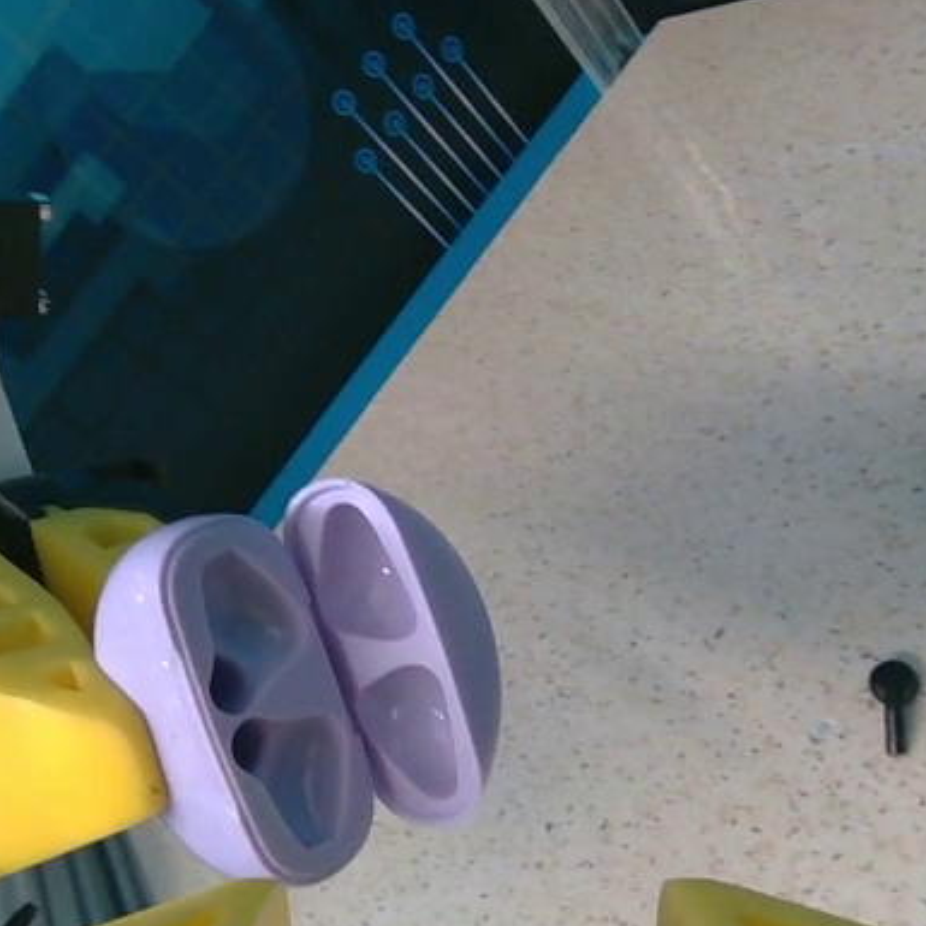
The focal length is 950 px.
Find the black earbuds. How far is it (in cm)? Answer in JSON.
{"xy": [895, 698], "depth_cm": 31.0}
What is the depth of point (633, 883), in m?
0.35
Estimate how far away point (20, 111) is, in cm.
60.7
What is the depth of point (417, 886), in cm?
41.8
